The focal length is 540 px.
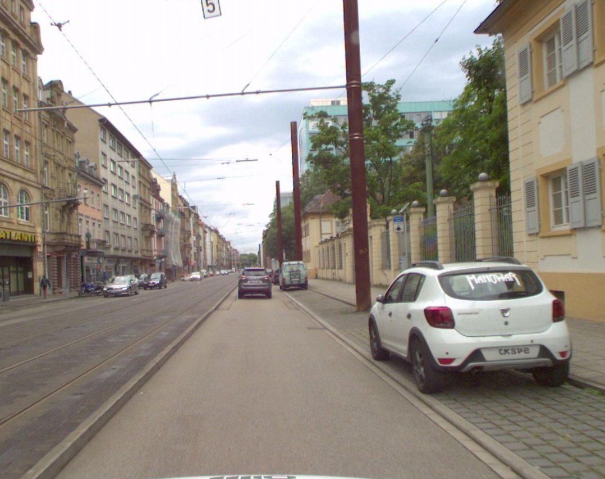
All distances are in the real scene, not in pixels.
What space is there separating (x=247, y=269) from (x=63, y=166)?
2628cm

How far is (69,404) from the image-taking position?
558 centimetres

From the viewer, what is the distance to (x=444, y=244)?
22323 mm

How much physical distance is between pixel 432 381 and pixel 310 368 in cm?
247

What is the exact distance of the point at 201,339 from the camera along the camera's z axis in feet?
39.1

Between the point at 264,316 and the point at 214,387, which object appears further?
the point at 264,316

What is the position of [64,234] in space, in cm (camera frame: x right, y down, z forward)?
(-1974, -42, 4283)

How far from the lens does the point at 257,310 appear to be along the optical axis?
813 inches

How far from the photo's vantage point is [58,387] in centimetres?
655

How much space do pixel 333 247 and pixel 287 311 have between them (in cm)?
3239

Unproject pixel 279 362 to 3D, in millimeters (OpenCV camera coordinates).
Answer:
(-443, 2038, 9023)

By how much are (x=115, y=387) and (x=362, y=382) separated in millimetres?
3260

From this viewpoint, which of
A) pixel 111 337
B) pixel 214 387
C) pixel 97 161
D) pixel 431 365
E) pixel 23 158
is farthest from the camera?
pixel 97 161

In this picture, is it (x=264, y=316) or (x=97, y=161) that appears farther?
(x=97, y=161)

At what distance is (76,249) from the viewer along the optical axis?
1804 inches

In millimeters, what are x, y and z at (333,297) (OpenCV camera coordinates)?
(1315, 2802, 26440)

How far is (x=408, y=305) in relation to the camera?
7.30 meters

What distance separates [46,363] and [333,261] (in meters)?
45.1

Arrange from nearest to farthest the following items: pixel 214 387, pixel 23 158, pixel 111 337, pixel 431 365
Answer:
pixel 431 365, pixel 214 387, pixel 111 337, pixel 23 158

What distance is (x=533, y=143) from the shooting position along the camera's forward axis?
45.8ft

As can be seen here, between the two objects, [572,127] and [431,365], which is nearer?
[431,365]

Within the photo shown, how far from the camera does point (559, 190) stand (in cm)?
1327

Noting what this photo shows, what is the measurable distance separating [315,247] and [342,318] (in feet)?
155
